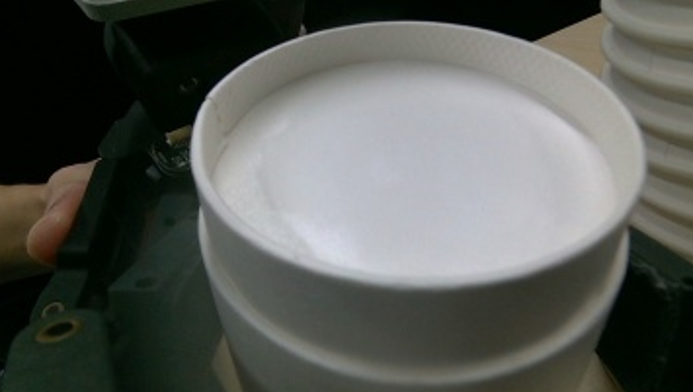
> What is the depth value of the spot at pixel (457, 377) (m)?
The depth is 0.054 m.
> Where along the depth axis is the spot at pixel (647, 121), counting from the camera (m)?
It's roughly 0.111 m from the lens.
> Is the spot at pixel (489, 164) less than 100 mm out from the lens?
yep
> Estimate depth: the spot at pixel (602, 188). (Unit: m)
That's 0.062 m.
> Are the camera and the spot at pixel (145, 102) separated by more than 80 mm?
yep
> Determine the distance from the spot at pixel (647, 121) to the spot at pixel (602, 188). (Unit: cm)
The distance is about 6.7 cm.
